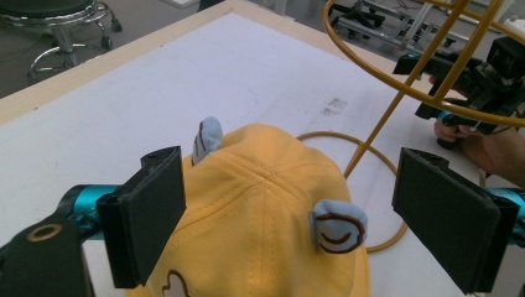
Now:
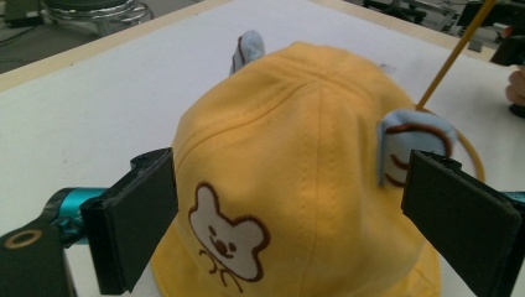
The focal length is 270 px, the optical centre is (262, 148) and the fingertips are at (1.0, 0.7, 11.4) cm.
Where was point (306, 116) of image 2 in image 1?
[253, 217]
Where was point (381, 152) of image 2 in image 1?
[314, 231]
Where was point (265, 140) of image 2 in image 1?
[222, 233]
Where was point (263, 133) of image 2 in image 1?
[220, 225]
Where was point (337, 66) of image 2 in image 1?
[279, 165]
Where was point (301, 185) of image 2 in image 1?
[249, 274]
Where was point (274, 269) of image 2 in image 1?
out of view
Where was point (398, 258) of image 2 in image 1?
out of view
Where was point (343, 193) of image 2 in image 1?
[280, 279]
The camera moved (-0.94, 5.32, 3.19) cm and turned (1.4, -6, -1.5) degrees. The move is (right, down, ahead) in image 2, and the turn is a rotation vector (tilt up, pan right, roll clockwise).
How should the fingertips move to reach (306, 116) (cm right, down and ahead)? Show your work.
In image 1: (253, 217)
Lens distortion: small
With the camera's turn undone = (253, 217) rotated by (-1.4, 6, 1.5) degrees = (279, 224)
Disparity in y = 224 - 116 = 108 px
Pixels from centre = 224 - 148 = 76 px
Depth = (focal length * move down - pixels from centre * move ahead) / disparity = (270 * 5.32 - 76 * 3.19) / 108 = (1436.4 - 242.44) / 108 = 1193.96 / 108 = 11.1 cm
Right of the camera = (x - centre x) * depth / focal length = (306 - 262) * 11.1 / 270 = 1.8 cm
Down from the camera = (y - centre y) * depth / focal length = (116 - 148) * 11.1 / 270 = -1.3 cm
Offset = (right, down, depth) - fingertips = (1.8, -1.3, 11.1) - (1.0, 0.7, 11.4) = (0.8, -2.0, -0.3) cm
Is that point where the fingertips would close? no
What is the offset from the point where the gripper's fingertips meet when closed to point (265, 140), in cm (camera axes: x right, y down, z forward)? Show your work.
In image 1: (222, 233)
Lens distortion: small
With the camera's turn undone = (222, 233) rotated by (-1.4, 6, 1.5) degrees = (248, 239)
Disparity in y = 239 - 140 = 99 px
Pixels from centre = 239 - 148 = 91 px
Depth = (focal length * move down - pixels from centre * move ahead) / disparity = (270 * 5.32 - 91 * 3.19) / 99 = (1436.4 - 290.29) / 99 = 1146.11 / 99 = 11.6 cm
Right of the camera = (x - centre x) * depth / focal length = (265 - 262) * 11.6 / 270 = 0.1 cm
Down from the camera = (y - centre y) * depth / focal length = (140 - 148) * 11.6 / 270 = -0.3 cm
Offset = (right, down, depth) - fingertips = (0.1, -0.3, 11.6) - (1.0, 0.7, 11.4) = (-0.9, -1.0, 0.2) cm
Is that point where the fingertips would close? maybe
